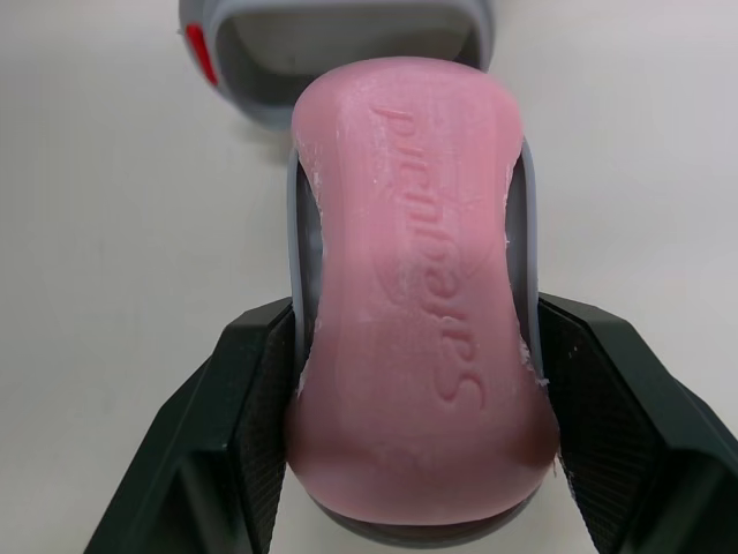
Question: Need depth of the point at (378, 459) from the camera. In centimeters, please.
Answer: about 6.9 centimeters

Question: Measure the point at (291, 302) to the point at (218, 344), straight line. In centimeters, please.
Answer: about 1.9 centimeters

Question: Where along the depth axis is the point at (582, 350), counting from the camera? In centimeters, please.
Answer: about 7.3 centimeters

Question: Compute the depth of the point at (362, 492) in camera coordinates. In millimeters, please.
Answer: about 69 millimeters

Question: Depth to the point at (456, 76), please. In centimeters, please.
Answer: about 8.2 centimeters

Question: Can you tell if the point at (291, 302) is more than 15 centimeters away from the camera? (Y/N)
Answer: N

